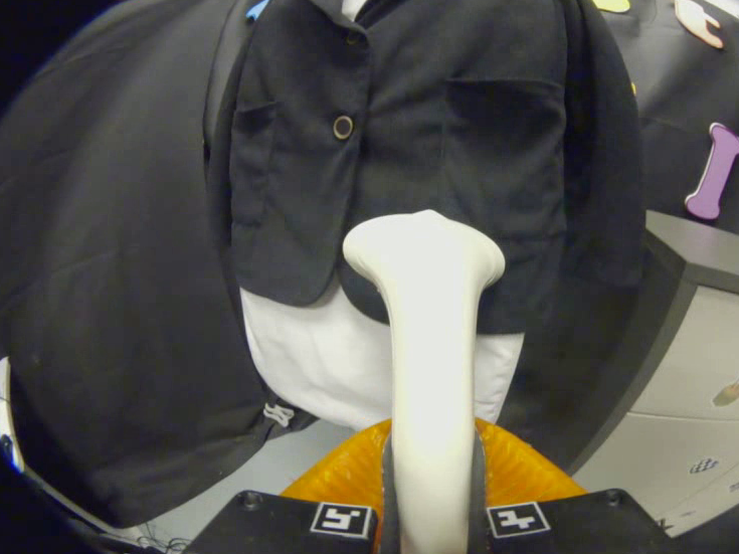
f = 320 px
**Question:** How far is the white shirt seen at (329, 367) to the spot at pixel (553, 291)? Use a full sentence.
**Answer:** The estimated distance from the spot at pixel (553, 291) to the white shirt seen at (329, 367) is 0.236 m.

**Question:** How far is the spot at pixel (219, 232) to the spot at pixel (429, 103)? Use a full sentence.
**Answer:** The estimated distance from the spot at pixel (429, 103) to the spot at pixel (219, 232) is 0.312 m.

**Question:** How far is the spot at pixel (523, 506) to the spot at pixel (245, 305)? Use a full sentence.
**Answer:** The estimated distance from the spot at pixel (245, 305) to the spot at pixel (523, 506) is 0.367 m.

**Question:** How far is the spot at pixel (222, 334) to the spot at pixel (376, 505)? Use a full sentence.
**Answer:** The estimated distance from the spot at pixel (376, 505) to the spot at pixel (222, 334) is 1.127 m.

